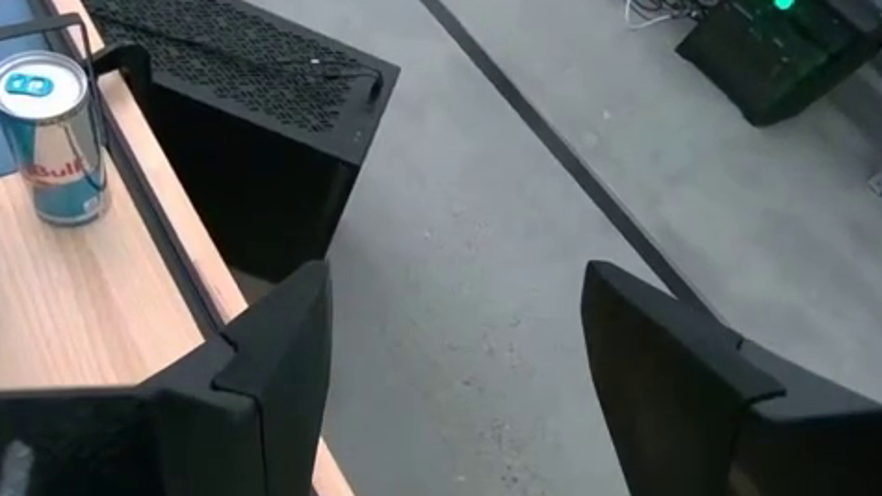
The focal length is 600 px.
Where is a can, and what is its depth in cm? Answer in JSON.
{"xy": [39, 84], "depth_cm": 35.4}
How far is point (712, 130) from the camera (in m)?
2.203
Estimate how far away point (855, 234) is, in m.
2.116
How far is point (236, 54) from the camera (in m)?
0.997
